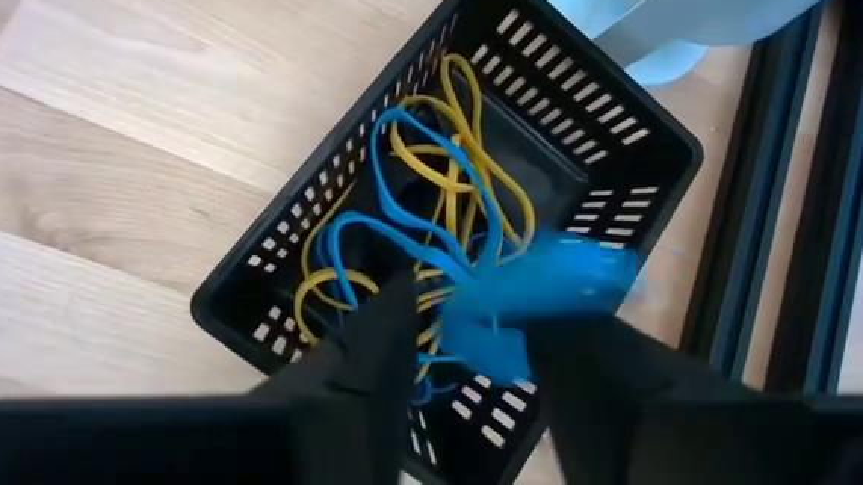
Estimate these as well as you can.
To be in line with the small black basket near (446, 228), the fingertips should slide 0.4 centimeters left.
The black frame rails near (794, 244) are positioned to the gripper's right.
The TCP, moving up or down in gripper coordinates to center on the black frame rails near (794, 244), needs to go 5.3 centimeters down.
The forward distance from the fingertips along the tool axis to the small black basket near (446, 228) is 6.9 centimeters.
